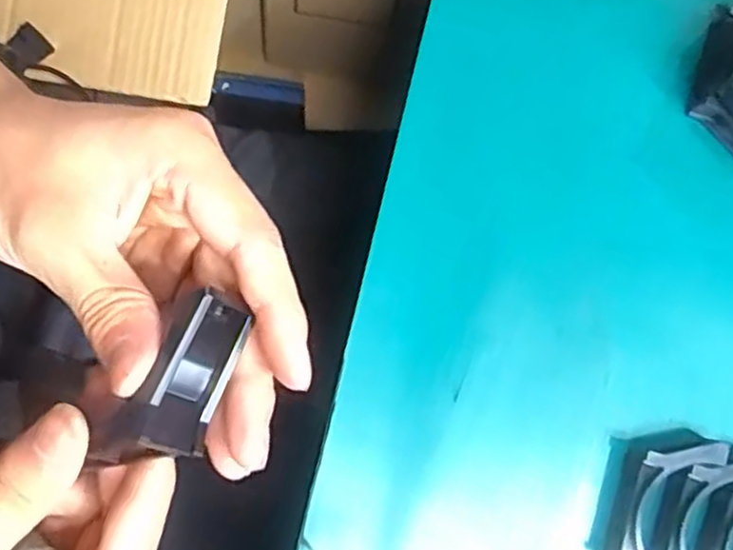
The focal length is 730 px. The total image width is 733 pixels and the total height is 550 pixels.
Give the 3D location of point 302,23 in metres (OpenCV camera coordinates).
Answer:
(-0.058, -0.226, 0.644)

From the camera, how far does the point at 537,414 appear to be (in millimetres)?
407

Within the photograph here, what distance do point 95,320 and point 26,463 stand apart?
0.042 m

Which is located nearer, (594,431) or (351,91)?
(594,431)

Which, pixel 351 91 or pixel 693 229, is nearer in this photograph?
pixel 693 229

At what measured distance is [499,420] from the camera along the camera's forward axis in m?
0.406

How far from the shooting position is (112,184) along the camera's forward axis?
0.685ft

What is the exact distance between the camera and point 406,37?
0.625 m

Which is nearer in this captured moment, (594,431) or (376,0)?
(594,431)

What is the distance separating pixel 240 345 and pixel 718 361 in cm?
31.1

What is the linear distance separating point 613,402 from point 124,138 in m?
0.303

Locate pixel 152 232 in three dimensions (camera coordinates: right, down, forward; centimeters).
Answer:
(-7.1, -1.4, 23.5)

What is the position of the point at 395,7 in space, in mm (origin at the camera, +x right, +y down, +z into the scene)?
(23, -222, 601)

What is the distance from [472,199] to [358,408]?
13.7 centimetres

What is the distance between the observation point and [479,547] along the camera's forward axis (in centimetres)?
39.8

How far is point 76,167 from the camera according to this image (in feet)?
0.683

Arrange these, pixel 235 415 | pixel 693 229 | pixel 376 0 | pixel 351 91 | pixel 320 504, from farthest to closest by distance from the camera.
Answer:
pixel 351 91, pixel 376 0, pixel 693 229, pixel 320 504, pixel 235 415

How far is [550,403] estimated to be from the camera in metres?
0.408

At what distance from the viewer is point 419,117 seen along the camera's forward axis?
0.433m

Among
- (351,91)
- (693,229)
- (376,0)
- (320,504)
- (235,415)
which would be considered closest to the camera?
(235,415)

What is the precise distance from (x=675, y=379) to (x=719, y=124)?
149mm

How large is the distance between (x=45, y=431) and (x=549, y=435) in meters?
0.284

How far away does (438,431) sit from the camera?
403mm
